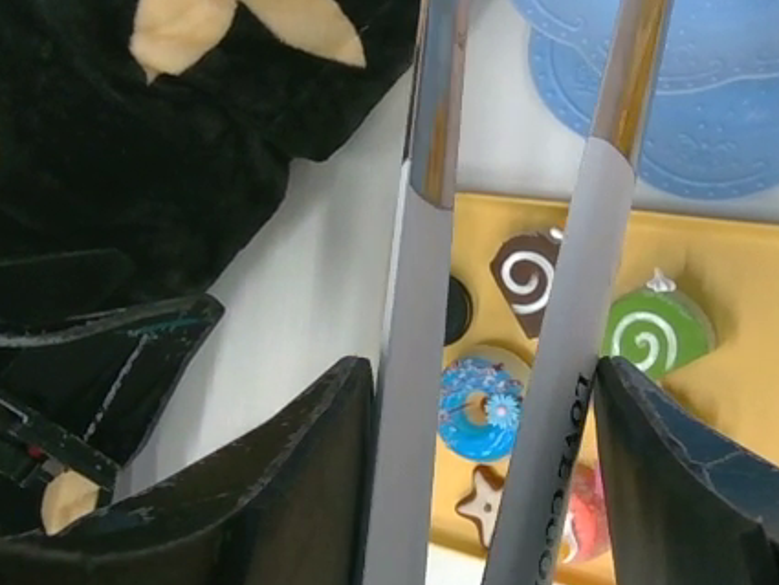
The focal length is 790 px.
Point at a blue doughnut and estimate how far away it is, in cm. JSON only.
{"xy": [481, 387], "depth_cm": 45.9}
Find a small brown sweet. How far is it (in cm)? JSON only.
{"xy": [525, 261], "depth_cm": 44.5}
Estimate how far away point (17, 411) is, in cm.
28.5
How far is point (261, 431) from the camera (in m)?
0.10
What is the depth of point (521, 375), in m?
0.46
